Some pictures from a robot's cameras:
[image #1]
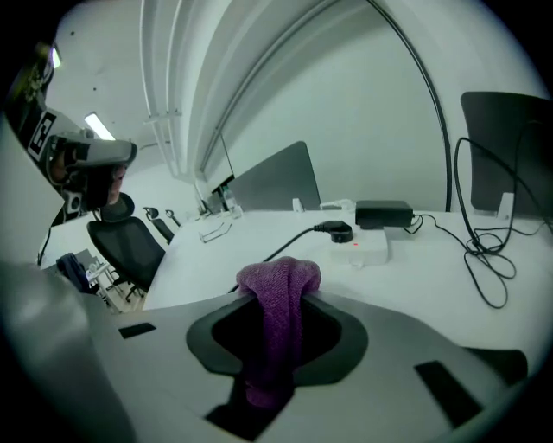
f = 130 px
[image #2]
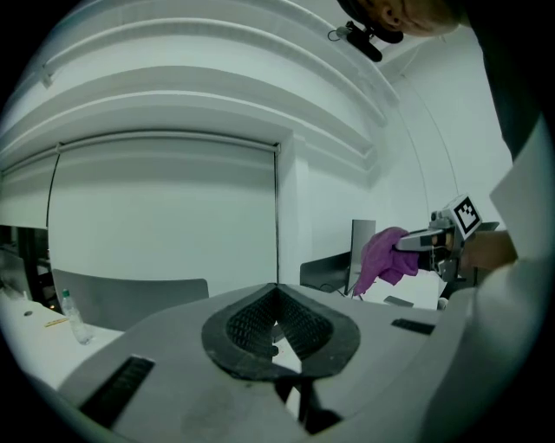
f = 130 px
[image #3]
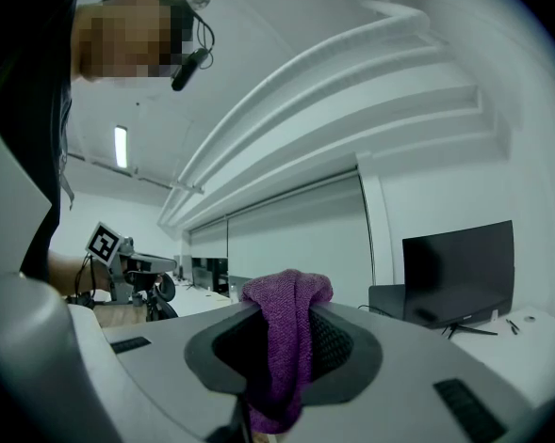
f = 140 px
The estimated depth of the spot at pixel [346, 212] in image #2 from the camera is 0.96 meters.
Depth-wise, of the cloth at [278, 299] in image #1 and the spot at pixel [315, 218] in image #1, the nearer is the cloth at [278, 299] in image #1.
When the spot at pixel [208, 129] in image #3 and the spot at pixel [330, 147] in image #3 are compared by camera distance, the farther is the spot at pixel [208, 129] in image #3.
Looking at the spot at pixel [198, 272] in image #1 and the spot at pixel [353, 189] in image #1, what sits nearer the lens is the spot at pixel [198, 272] in image #1.
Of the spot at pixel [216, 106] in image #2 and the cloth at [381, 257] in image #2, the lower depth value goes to the cloth at [381, 257] in image #2.
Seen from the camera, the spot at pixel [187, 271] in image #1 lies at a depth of 0.32 meters.
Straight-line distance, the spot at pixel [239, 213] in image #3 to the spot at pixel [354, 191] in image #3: 1.34 meters.
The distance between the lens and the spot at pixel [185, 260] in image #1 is 0.39 meters.
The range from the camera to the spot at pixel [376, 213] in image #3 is 0.67 meters.
